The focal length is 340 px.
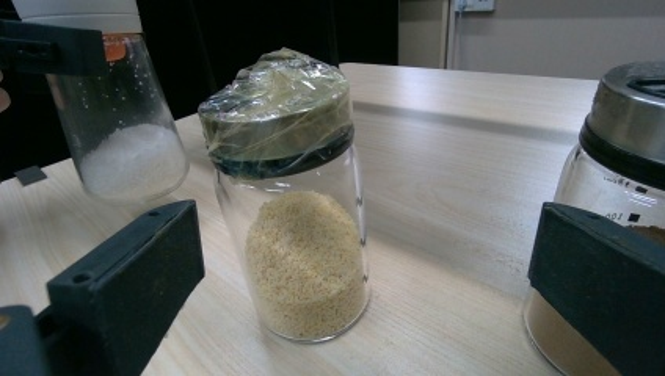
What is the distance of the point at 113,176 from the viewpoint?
21.2 cm

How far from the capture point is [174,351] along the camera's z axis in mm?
161

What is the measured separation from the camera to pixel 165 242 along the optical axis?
74mm

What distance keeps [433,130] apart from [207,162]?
9.04 inches

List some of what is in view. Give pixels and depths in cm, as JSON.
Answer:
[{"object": "silver lid", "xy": [620, 157], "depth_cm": 9.4}]

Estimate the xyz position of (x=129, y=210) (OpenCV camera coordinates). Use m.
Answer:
(-0.163, 0.018, 0.274)

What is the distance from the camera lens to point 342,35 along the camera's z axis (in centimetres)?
120.5

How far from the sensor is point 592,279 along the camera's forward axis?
0.231 ft

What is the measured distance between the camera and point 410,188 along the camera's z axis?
260 mm

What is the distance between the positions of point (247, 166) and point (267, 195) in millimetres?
12

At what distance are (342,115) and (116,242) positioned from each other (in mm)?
77

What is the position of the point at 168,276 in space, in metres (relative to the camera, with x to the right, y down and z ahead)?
(-0.036, 0.020, 0.075)

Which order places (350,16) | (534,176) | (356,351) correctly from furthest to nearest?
(350,16)
(534,176)
(356,351)

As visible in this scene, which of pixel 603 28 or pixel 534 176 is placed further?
pixel 603 28

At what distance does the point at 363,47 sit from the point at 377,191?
116.6 centimetres

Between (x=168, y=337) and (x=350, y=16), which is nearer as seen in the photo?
(x=168, y=337)

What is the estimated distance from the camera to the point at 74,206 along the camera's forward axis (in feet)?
0.951

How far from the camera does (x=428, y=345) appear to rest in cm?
15.1
